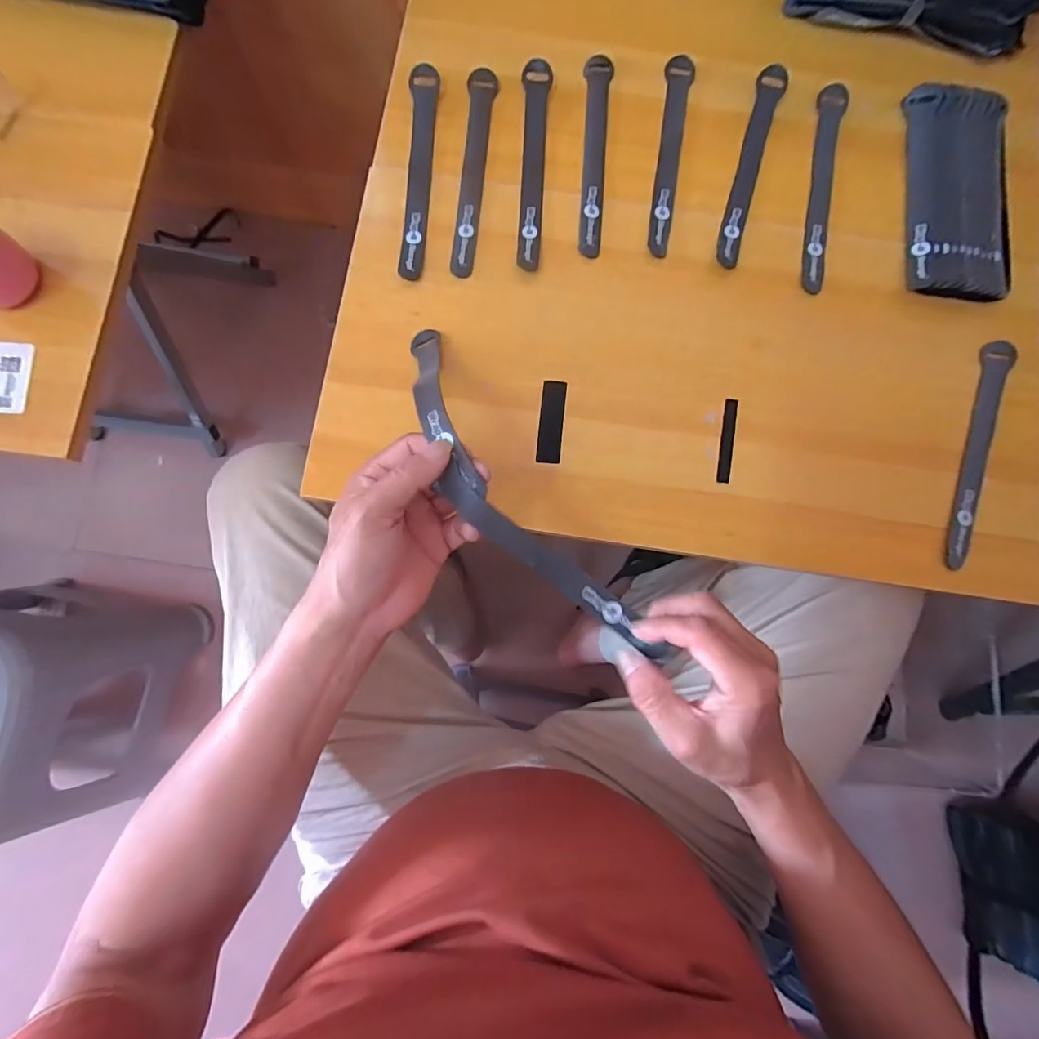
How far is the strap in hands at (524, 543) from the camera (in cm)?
34.0
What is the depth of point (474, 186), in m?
0.426
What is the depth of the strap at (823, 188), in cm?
42.9
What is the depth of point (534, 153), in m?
0.422
